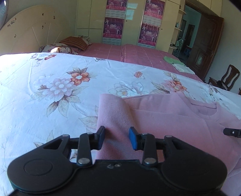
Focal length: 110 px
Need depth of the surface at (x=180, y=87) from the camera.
32.2 cm.

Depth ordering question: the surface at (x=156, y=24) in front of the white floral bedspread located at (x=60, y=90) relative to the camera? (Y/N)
N.

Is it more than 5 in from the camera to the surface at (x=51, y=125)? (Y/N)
Y.

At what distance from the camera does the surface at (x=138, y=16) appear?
174.0 cm.

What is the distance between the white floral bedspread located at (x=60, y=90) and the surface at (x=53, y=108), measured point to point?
5.5 cm.

